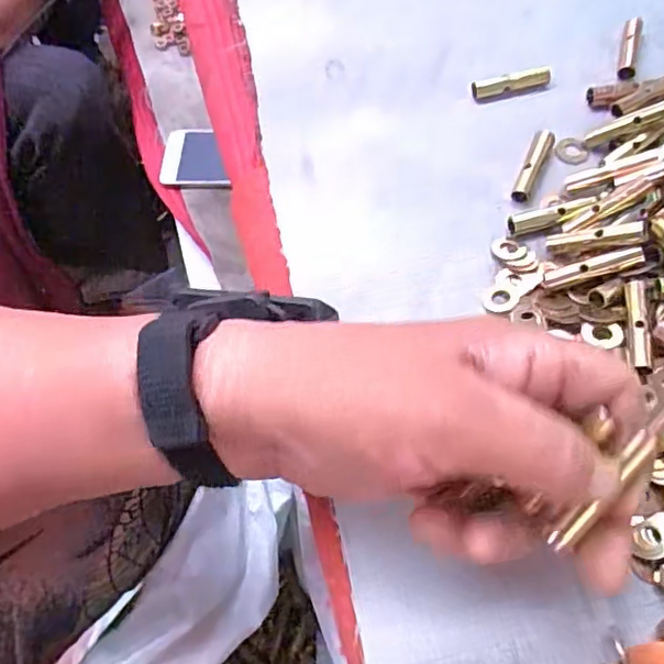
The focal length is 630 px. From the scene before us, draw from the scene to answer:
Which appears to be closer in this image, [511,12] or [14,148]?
[511,12]

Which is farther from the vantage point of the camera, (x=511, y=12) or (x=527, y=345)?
(x=511, y=12)

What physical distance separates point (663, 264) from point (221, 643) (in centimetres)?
32.4

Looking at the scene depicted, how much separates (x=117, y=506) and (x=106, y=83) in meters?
0.511

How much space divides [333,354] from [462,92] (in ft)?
0.759

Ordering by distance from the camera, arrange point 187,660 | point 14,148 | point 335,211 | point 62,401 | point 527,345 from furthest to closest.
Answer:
point 14,148, point 187,660, point 335,211, point 62,401, point 527,345

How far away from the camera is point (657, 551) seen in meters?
0.240

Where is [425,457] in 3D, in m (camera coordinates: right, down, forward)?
(0.026, 0.035, 0.178)

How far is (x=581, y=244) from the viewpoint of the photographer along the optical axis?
29.6 centimetres

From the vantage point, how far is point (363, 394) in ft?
0.602

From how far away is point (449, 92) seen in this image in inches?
14.18

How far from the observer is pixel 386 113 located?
353 millimetres

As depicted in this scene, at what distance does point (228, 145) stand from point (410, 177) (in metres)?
0.111

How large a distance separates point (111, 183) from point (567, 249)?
57.2 cm

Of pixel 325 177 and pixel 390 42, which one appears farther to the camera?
pixel 390 42

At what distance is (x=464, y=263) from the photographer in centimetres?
30.5

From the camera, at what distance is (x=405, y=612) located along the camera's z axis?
0.781ft

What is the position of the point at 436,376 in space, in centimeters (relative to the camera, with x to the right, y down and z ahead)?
(3.0, 1.3, 18.3)

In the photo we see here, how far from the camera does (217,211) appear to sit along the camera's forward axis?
2.021ft

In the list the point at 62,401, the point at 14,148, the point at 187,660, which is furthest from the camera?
the point at 14,148

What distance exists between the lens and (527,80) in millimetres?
358

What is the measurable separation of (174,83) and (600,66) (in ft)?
1.493

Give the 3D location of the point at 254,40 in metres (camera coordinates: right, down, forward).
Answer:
(-0.045, -0.171, 0.372)
